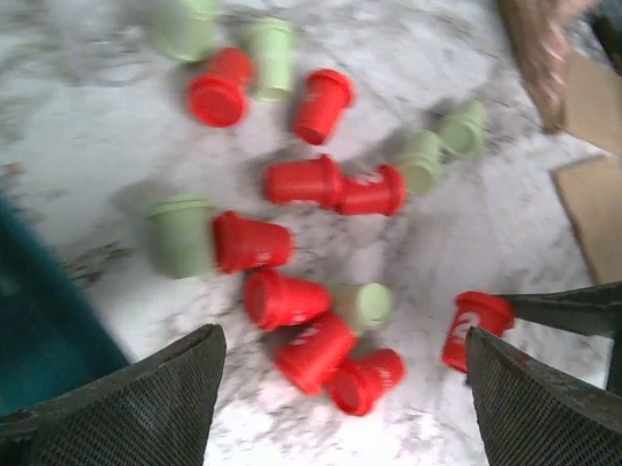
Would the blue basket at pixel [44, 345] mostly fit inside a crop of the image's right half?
no
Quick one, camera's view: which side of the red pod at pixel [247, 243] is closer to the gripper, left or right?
right
